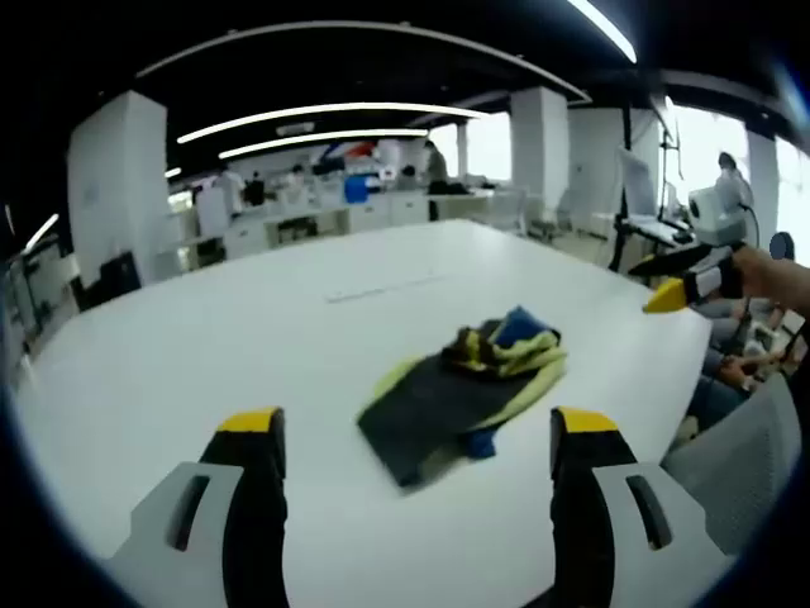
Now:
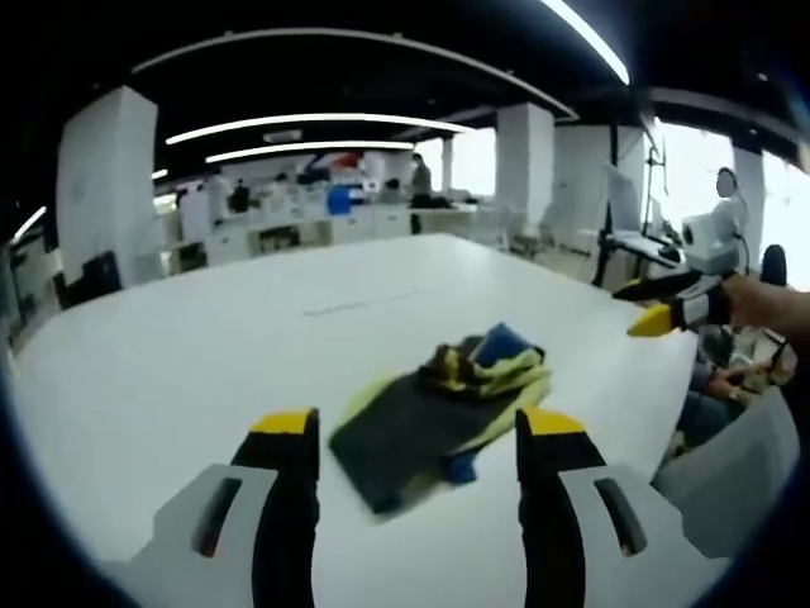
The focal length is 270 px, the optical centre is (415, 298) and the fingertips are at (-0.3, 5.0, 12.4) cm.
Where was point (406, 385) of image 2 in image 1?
[430, 366]
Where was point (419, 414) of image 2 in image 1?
[442, 394]
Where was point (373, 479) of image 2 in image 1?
[399, 455]
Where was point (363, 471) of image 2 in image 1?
[390, 448]
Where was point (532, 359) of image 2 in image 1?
[548, 340]
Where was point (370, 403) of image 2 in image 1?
[396, 384]
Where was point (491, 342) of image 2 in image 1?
[510, 325]
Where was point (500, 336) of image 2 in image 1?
[518, 319]
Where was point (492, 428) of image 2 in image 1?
[511, 407]
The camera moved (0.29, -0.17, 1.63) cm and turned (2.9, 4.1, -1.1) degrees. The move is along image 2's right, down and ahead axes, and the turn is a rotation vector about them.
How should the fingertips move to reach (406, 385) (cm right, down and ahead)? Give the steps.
Match in image 1: (430, 366)
Lens distortion: small
Corrected for the turn = (430, 366) rotated by (-2.9, -4.1, 1.1) degrees = (409, 381)
Parallax in y = 381 - 385 = -4 px, too small to triangulate
Depth ~ 28.9 cm
Right of the camera ~ -1.0 cm
Down from the camera ~ 9.7 cm
Offset = (right, down, depth) - fingertips = (-1.0, 9.7, 28.9) - (-0.3, 5.0, 12.4) = (-0.7, 4.7, 16.5) cm
If I closed now, would that point be between the fingertips? no
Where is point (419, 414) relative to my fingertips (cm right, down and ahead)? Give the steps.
Match in image 1: (442, 394)
Lens distortion: small
Corrected for the turn = (442, 394) rotated by (-2.9, -4.1, 1.1) degrees = (421, 410)
Parallax in y = 410 - 414 = -4 px, too small to triangulate
Depth ~ 25.1 cm
Right of the camera ~ 0.4 cm
Down from the camera ~ 11.6 cm
Offset = (right, down, depth) - fingertips = (0.4, 11.6, 25.1) - (-0.3, 5.0, 12.4) = (0.7, 6.6, 12.7) cm
If I closed now, would that point be between the fingertips? no
